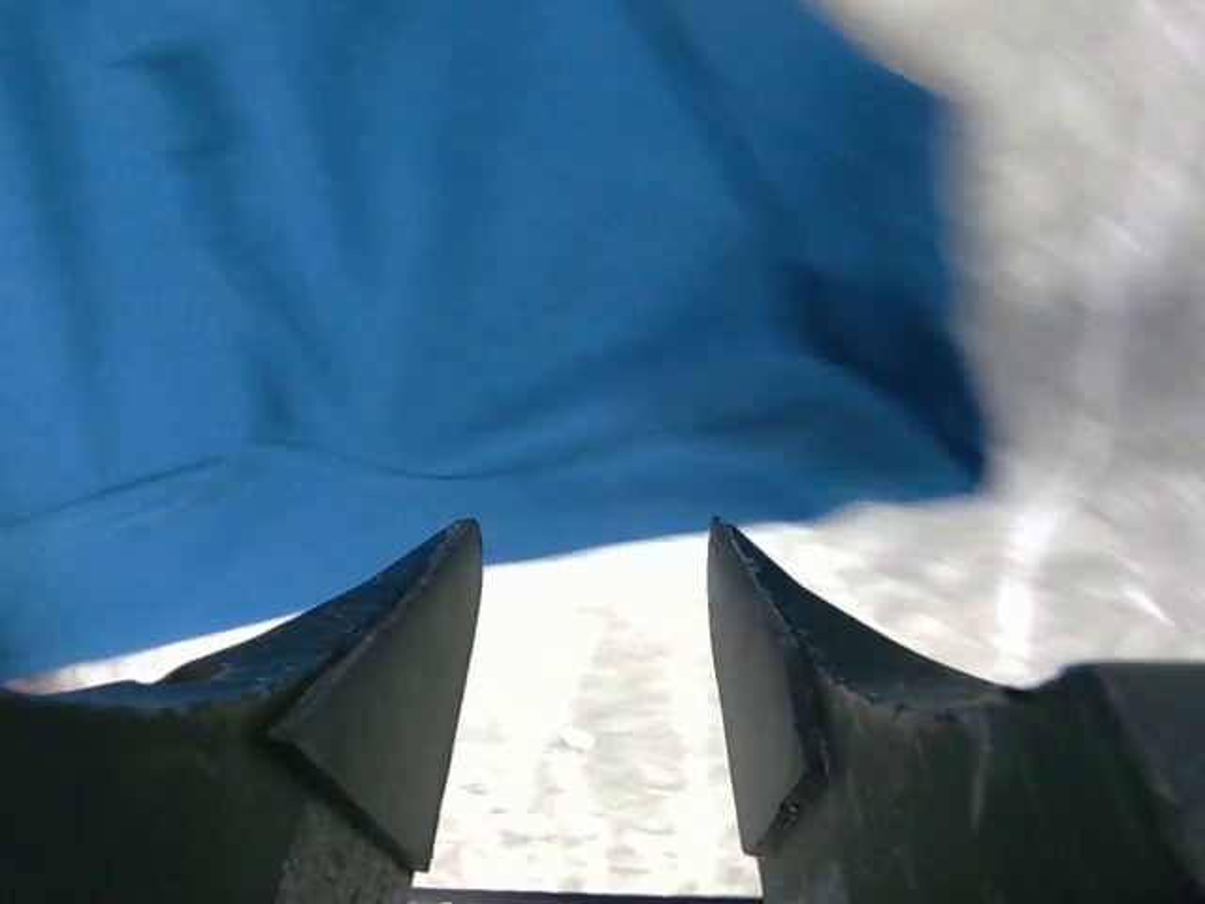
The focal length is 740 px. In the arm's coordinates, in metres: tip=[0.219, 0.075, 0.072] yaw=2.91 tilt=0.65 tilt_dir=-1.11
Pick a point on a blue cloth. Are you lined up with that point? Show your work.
Blue cloth: pixel (578, 274)
Where the gripper would land if lowered vertically: (697, 441)
Offset right in the picture ≈ -0.034 m
Offset up in the picture ≈ 0.041 m
Picture right, in the arm's axes = (cos(yaw), sin(yaw)) = (cos(2.91), sin(2.91)) = (-0.973, 0.230)
Picture up, in the arm's axes = (-sin(yaw), cos(yaw)) = (-0.230, -0.973)
Move = offset right × picture right + offset up × picture up = -0.034 × (-0.973, 0.230) + 0.041 × (-0.230, -0.973) = (0.024, -0.048) m
Goal = tip + move = (0.219, 0.075) + (0.024, -0.048) = (0.243, 0.027) m
Length of the move = √(0.024² + (-0.048)²) = 0.054 m
Lined up (within 0.02 m)? 0.054 ≥ 0.02, so no
